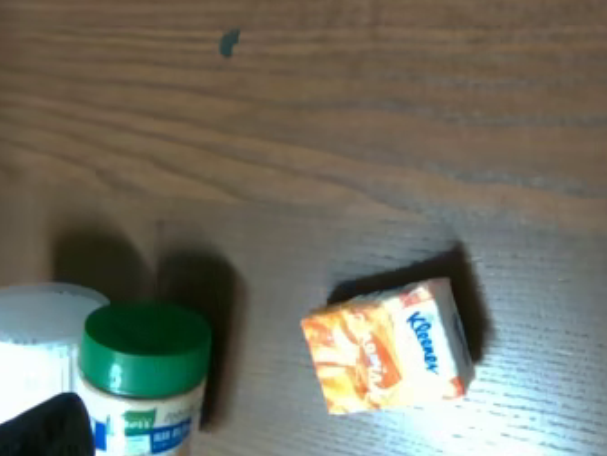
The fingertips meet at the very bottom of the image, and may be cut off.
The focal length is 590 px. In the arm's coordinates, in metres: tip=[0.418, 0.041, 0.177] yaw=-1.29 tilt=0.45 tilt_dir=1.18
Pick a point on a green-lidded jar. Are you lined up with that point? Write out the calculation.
Green-lidded jar: pixel (145, 344)
Spot straight below the gripper: (526, 251)
Offset right in the picture ≈ -0.181 m
Offset up in the picture ≈ -0.053 m
Picture right, in the arm's axes = (cos(yaw), sin(yaw)) = (cos(-1.29), sin(-1.29)) = (0.277, -0.961)
Picture up, in the arm's axes = (-sin(yaw), cos(yaw)) = (0.961, 0.277)
Move = offset right × picture right + offset up × picture up = -0.181 × (0.277, -0.961) + (-0.053) × (0.961, 0.277) = (-0.101, 0.159) m
Goal = tip + move = (0.418, 0.041) + (-0.101, 0.159) = (0.317, 0.200) m
Length of the move = √((-0.101)² + 0.159²) = 0.188 m
Lined up (within 0.02 m)? 0.188 ≥ 0.02, so no
